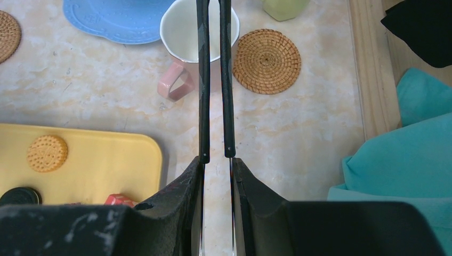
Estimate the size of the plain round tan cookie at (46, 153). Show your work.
Physical size ≈ 5.3 cm
Edge pixels: (27, 153), (67, 153)
Size in the image = 67 - 27 = 40 px
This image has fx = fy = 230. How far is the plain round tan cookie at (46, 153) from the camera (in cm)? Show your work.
Depth = focal length × physical size / size in the image = 230 × 5.3 / 40 = 30.5 cm
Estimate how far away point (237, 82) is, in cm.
34.6
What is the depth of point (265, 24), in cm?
36.8
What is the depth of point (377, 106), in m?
0.303
